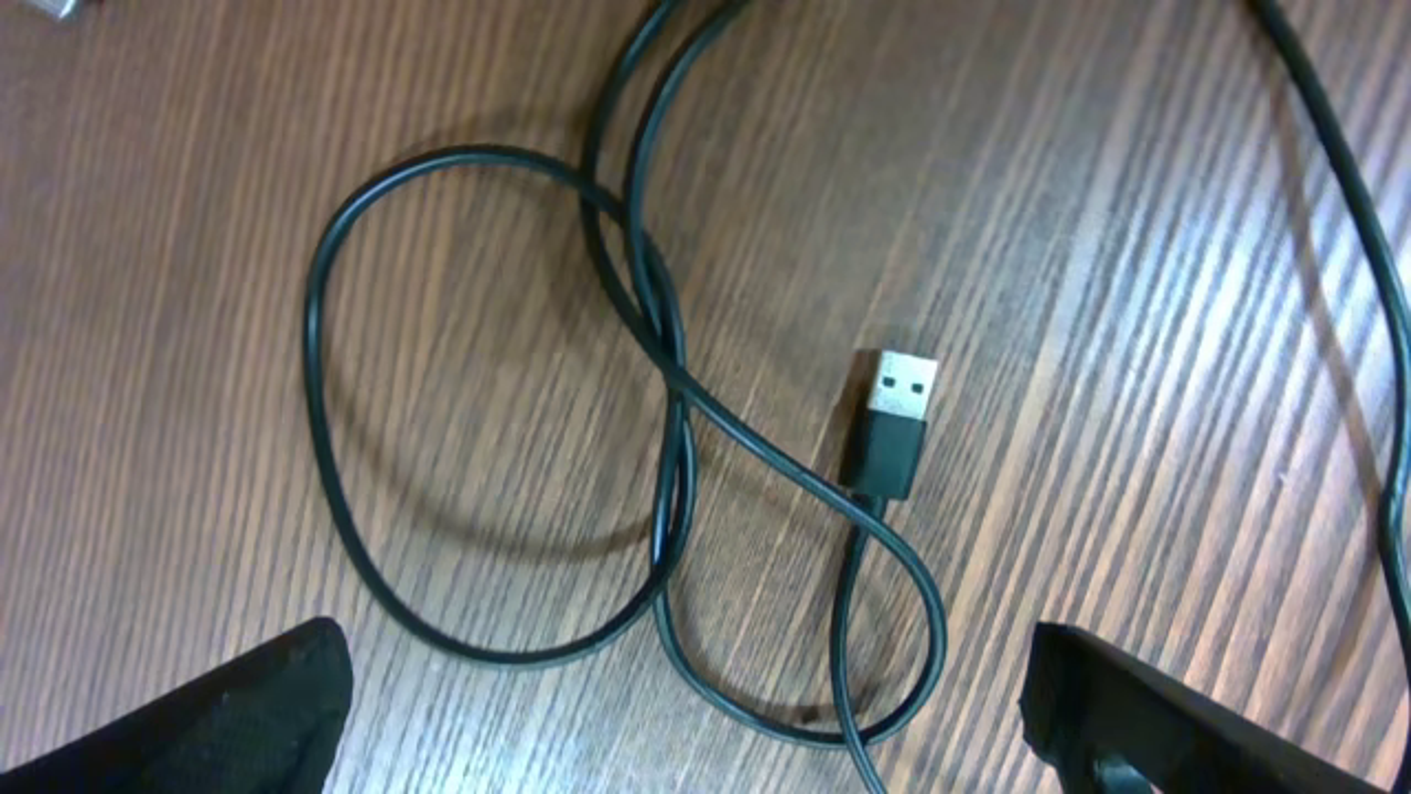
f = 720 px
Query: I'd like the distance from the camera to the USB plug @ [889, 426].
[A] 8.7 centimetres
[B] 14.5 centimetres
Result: B
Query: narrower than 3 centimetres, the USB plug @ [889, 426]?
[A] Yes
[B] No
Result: A
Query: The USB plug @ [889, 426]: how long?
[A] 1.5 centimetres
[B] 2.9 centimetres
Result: B
